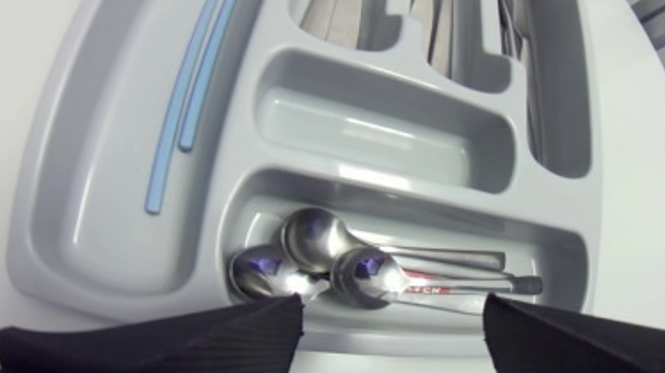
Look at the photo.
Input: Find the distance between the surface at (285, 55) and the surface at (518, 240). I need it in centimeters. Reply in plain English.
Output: 15.9 cm or so.
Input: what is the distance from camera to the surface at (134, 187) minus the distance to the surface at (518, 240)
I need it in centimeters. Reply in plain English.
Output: Just about -3.7 cm.
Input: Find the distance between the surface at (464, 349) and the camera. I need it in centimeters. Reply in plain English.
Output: It's 17.3 cm away.
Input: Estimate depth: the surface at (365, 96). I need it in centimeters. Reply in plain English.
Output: I'd estimate 19.0 cm.
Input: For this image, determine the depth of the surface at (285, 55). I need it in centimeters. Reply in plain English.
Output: It's about 16.7 cm away.
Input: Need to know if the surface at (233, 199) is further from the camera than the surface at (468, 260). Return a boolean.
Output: false
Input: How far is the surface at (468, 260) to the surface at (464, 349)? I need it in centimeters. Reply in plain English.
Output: 4.9 cm or so.
